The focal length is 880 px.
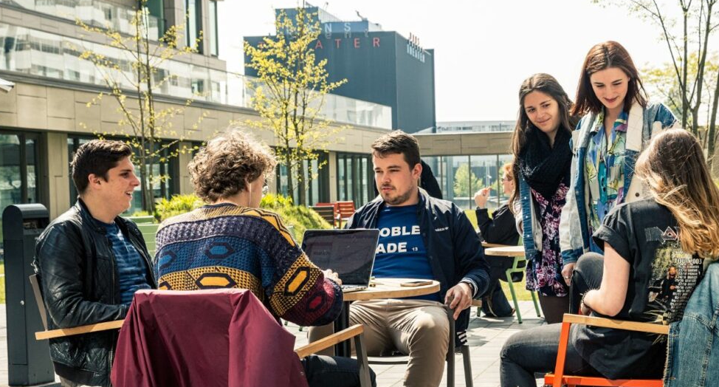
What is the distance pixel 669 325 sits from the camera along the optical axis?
3164 millimetres

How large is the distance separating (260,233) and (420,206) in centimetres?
175

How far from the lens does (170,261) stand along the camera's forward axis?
122 inches

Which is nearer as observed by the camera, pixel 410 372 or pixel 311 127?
pixel 410 372

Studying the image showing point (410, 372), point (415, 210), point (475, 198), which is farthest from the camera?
point (475, 198)

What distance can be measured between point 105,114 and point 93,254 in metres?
19.4

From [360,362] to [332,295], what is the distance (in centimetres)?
39

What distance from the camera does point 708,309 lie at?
3.11 metres

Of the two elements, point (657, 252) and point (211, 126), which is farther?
point (211, 126)

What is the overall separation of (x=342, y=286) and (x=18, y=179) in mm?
18456

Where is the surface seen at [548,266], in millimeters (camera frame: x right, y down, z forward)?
(1010, 390, 4703)

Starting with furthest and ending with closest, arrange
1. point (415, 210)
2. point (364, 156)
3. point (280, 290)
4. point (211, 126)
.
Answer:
point (364, 156), point (211, 126), point (415, 210), point (280, 290)

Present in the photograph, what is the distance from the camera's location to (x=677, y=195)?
10.5 feet

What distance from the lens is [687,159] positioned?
3235 mm

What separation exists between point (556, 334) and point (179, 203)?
583 inches

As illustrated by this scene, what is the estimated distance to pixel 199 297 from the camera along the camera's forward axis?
2.76 m

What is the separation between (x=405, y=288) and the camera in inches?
153

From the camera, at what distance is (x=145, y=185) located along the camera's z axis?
21.8 meters

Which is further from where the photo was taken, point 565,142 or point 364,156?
point 364,156

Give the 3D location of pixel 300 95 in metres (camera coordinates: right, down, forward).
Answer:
(-1.97, -3.24, 29.09)

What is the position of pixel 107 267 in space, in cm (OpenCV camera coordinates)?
(-125, 37, 434)

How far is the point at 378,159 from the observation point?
4.67 m

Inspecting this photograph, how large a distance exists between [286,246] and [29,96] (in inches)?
733
